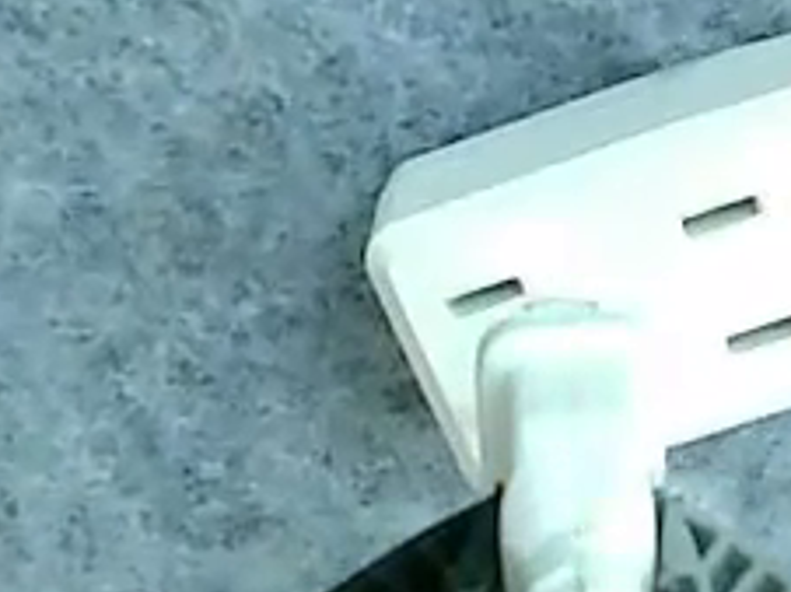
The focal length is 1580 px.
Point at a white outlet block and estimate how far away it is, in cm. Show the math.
Pixel: (698, 246)
Edge pixels: (643, 79), (756, 418)
Size in pixels = √((756 - 643)² + (418 - 79)²) = 357 px
Actual size ≈ 3.3 cm
Depth = focal length × actual size / size in pixels = 1580 × 3.3 / 357 = 14.6 cm
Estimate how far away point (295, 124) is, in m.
0.150
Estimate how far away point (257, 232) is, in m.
0.155
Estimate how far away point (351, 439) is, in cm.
16.5
